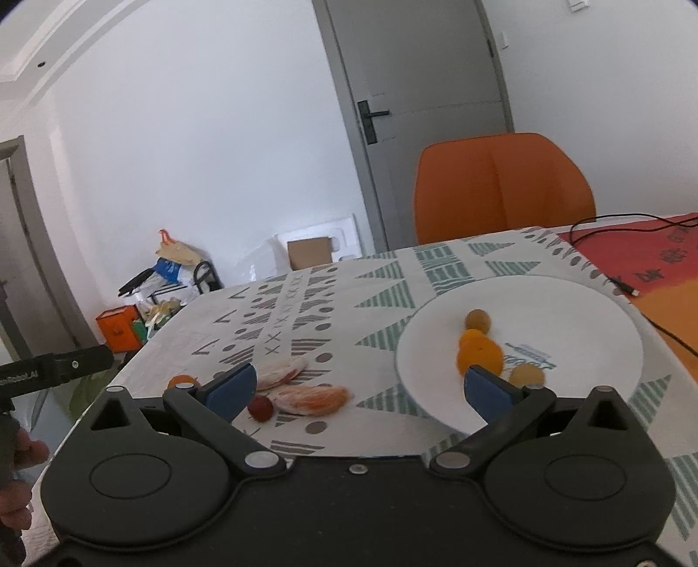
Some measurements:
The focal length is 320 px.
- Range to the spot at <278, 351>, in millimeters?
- Estimated at 355 millimeters.
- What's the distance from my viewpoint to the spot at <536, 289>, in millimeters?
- Depth: 289 millimeters.
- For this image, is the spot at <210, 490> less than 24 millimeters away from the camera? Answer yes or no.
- No.
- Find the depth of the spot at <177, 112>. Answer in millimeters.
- 1477 millimeters or so.
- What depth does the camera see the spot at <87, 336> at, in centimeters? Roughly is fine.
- Close to 199 centimeters.
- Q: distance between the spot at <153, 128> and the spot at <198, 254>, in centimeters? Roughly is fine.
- Around 86 centimeters.
